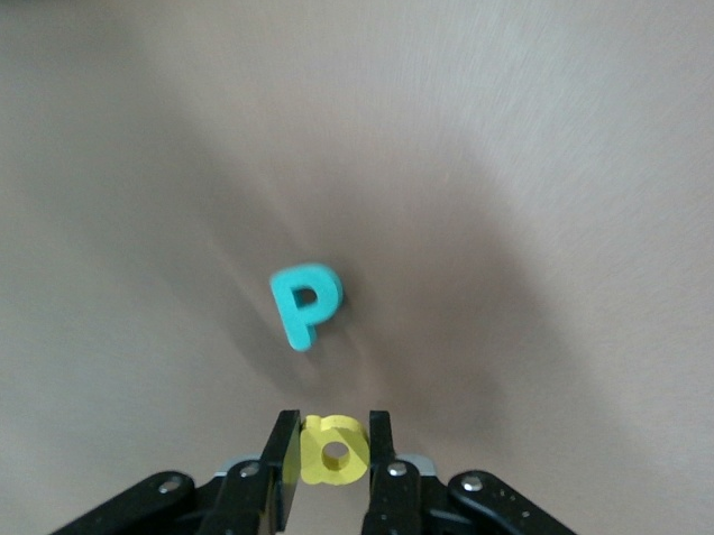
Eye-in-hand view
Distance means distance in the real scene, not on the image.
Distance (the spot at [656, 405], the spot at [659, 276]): 1.9 in
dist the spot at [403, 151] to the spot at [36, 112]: 5.8 in
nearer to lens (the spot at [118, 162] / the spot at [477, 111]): the spot at [477, 111]
